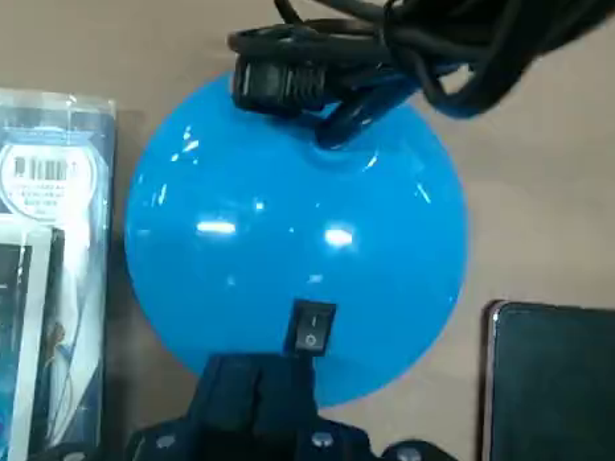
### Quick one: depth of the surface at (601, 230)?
Estimated at 24.2 centimeters.

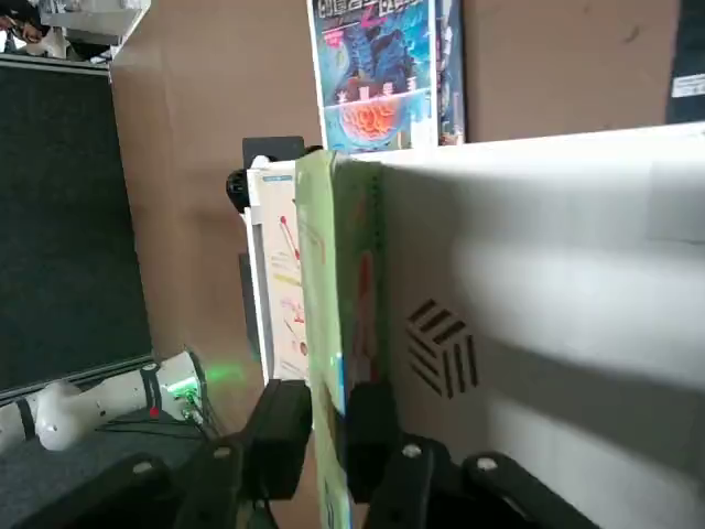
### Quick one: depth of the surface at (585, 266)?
Estimated at 19.0 centimeters.

